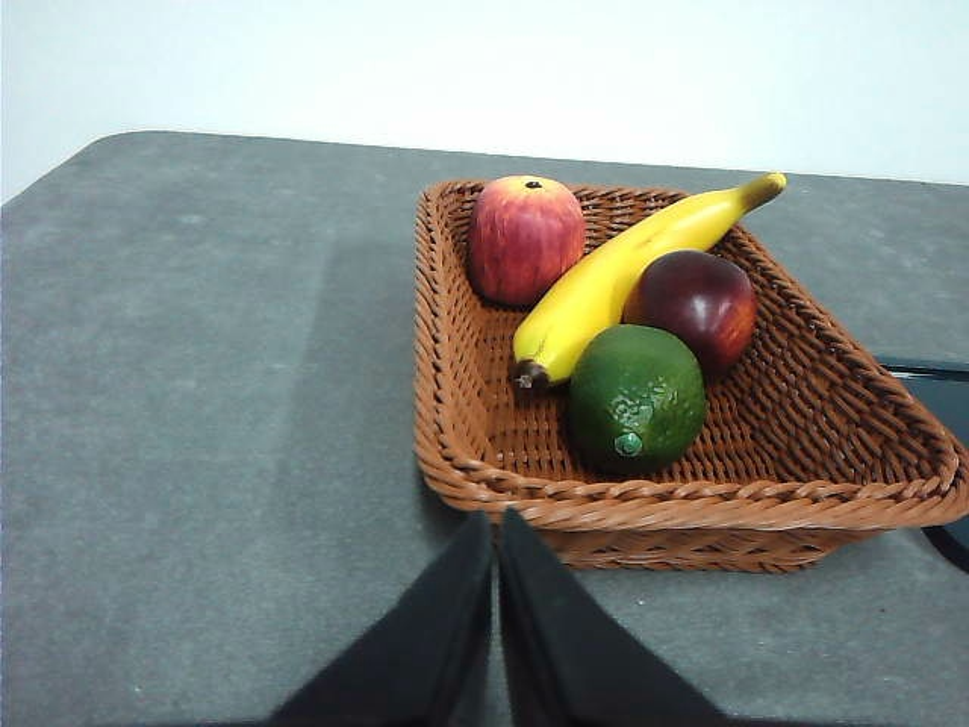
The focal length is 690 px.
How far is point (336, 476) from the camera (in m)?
0.291
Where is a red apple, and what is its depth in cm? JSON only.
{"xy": [524, 240], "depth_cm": 37.4}
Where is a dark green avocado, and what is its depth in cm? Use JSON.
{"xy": [636, 399], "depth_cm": 26.8}
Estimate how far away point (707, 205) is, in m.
0.391
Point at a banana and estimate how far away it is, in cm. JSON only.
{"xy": [636, 267], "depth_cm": 37.2}
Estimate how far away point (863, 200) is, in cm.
68.8
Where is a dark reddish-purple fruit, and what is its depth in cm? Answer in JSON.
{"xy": [701, 303], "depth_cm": 32.6}
